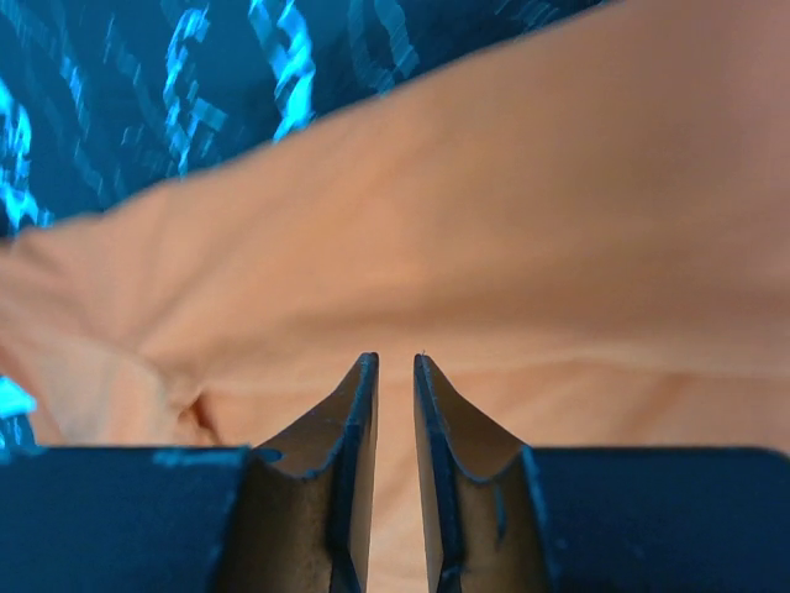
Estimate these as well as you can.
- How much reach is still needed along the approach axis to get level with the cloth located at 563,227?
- around 5.4 centimeters
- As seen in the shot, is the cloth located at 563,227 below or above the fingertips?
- above
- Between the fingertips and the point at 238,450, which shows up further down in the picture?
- the point at 238,450
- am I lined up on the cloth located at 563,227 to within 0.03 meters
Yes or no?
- no
